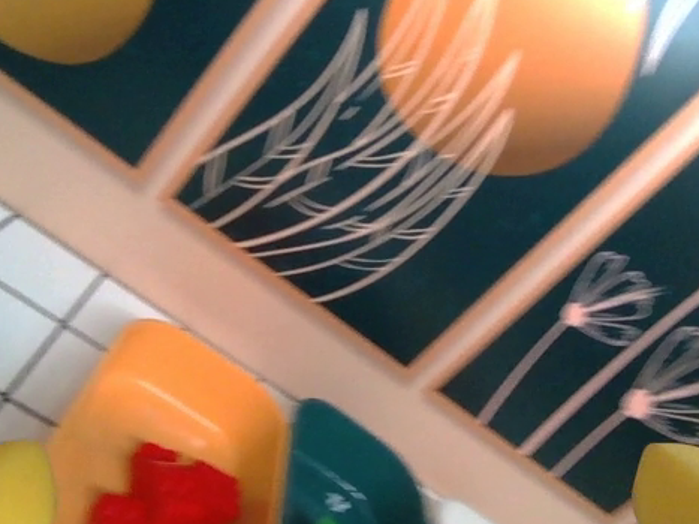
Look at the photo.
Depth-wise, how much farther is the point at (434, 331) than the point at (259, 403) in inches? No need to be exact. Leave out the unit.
4

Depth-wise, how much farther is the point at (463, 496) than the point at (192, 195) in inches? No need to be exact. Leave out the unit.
7

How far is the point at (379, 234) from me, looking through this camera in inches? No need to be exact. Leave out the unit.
23

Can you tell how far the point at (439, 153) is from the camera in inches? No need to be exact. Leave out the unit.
22

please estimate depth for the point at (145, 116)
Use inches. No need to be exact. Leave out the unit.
21

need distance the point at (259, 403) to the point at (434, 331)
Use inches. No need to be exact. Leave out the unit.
8

